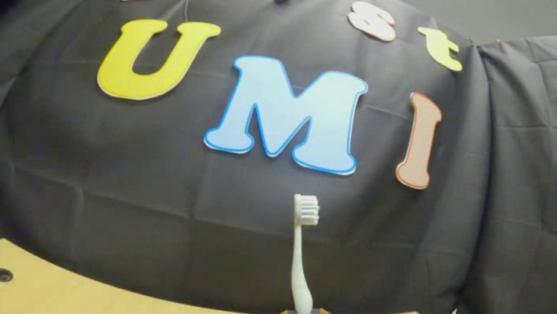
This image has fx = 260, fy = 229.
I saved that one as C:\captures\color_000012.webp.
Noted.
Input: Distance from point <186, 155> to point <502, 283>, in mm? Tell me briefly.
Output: About 1113 mm, straight-line.
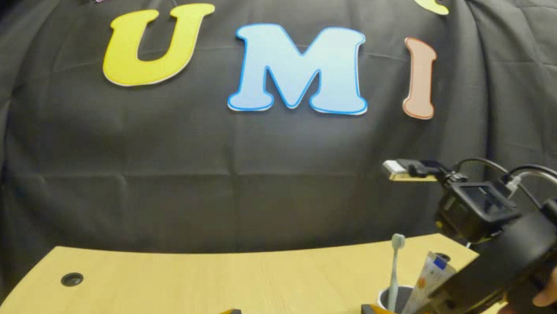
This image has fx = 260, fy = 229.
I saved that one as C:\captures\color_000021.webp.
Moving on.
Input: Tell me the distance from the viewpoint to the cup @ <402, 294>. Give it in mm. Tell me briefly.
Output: Approximately 294 mm.
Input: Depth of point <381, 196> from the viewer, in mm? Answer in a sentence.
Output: I'd estimate 756 mm.
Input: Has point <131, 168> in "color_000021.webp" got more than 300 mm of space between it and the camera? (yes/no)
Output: yes
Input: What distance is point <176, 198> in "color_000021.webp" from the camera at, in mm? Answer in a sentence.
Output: It's roughly 663 mm from the lens.
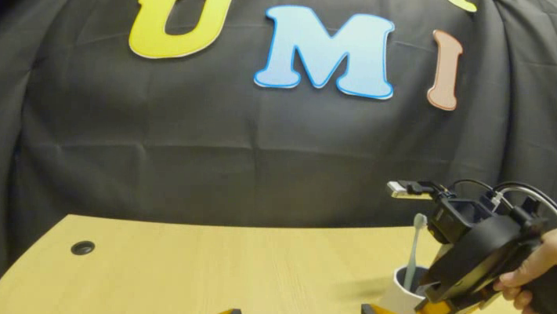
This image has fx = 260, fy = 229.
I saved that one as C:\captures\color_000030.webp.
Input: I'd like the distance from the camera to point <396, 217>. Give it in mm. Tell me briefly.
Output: About 761 mm.
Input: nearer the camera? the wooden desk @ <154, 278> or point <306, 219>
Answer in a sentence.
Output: The nearer one is the wooden desk @ <154, 278>.
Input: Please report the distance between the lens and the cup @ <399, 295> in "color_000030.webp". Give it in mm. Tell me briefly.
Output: Depth: 251 mm.
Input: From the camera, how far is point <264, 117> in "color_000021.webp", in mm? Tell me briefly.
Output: Somewhere near 704 mm.
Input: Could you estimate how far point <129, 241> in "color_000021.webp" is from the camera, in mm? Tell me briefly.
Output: Close to 632 mm.
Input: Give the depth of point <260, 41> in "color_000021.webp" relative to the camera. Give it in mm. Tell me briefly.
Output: Around 698 mm.
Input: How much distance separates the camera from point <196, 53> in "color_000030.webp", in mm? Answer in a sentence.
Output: I'd say 652 mm.
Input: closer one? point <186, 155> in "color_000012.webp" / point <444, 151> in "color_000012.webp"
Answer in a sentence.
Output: Point <186, 155> in "color_000012.webp" is closest.
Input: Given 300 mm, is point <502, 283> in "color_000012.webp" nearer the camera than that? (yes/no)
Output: no
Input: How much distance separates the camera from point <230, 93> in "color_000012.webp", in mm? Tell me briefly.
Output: 663 mm.
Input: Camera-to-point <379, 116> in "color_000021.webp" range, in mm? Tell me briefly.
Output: About 739 mm from the camera.
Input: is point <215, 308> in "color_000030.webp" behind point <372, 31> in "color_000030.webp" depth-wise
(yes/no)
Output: no
